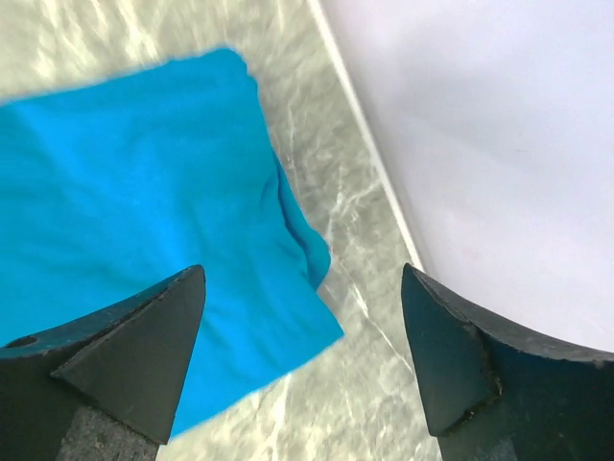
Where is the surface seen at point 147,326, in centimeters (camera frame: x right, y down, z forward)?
(-4.4, 2.6, 9.8)

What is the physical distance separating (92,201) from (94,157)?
0.079 ft

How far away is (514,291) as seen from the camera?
272mm

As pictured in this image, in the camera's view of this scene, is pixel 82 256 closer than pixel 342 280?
Yes

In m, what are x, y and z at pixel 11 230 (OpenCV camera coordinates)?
(-0.158, 0.001, 0.194)

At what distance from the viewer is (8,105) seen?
193 millimetres

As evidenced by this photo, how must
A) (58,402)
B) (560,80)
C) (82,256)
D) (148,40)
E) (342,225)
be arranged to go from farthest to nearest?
(342,225) → (148,40) → (82,256) → (560,80) → (58,402)

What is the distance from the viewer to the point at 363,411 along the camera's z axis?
0.32 metres

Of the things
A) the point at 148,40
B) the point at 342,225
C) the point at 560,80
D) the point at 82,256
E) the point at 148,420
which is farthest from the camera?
the point at 342,225

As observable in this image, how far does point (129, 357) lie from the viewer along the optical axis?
0.09m

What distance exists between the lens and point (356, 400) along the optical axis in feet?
1.03

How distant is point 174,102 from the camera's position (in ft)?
0.67

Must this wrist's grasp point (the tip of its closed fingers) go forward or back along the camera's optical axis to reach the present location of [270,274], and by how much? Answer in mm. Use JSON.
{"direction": "forward", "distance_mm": 99}

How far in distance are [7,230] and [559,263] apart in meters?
0.31

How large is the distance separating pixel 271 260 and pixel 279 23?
168mm

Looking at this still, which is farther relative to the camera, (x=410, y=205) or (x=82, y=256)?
(x=410, y=205)

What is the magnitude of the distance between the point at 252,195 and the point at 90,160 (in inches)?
3.53

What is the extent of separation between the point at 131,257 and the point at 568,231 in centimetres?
24.9

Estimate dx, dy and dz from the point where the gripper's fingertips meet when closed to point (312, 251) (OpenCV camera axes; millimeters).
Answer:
(4, -3, 119)

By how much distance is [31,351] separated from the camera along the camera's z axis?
66 millimetres

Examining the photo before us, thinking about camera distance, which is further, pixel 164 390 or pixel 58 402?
pixel 164 390

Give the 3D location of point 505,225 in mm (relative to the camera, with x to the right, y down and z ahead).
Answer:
(128, -2, 251)

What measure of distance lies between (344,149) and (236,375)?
0.593ft

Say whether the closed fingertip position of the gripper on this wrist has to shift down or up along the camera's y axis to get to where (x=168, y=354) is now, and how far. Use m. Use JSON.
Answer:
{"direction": "down", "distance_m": 0.019}

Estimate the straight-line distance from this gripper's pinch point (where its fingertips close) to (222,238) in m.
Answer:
0.09

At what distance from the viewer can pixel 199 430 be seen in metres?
0.27

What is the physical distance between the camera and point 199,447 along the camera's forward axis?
0.27 meters
